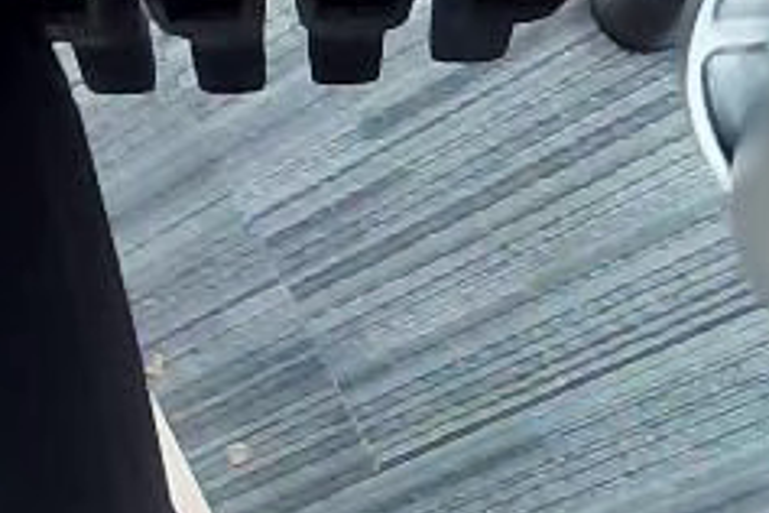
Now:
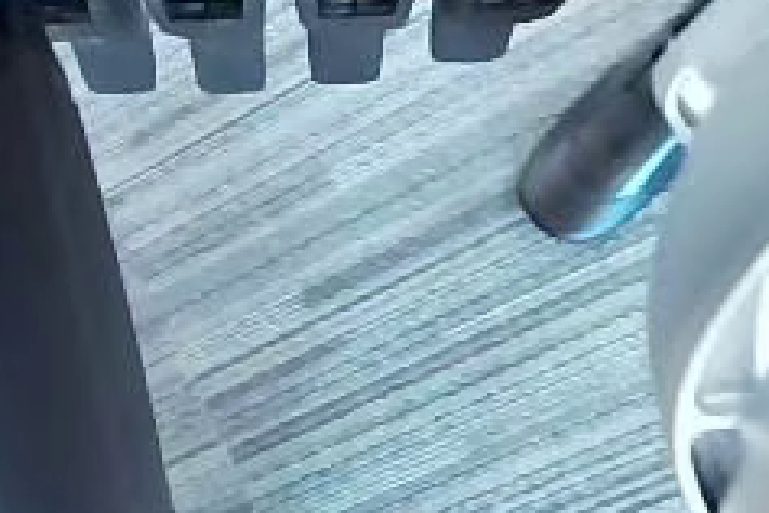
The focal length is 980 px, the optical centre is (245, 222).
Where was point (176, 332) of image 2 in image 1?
[233, 171]
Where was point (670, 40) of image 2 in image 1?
out of view
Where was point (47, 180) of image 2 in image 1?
on the gripper
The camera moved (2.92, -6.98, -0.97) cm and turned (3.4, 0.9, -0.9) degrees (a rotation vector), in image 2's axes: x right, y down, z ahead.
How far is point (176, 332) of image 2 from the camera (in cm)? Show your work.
Same point in image 1: (233, 171)
Lens distortion: small
Without the rotation = (233, 171) rotated by (-3.4, -0.9, 0.9) degrees = (218, 229)
Shift in y = 229 - 332 = -103 px
Pixels from centre = 229 - 222 = 7 px
Depth = (focal length · move down - pixels from centre · move ahead) / shift = (980 · (-6.98) - 7 · (-0.97)) / (-103) = (-6840.4 - (-6.79)) / (-103) = -6833.61 / (-103) = 66.3 cm
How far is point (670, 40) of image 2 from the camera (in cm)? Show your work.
Same point in image 1: out of view, so can't triangulate
Depth ≈ 56.8 cm
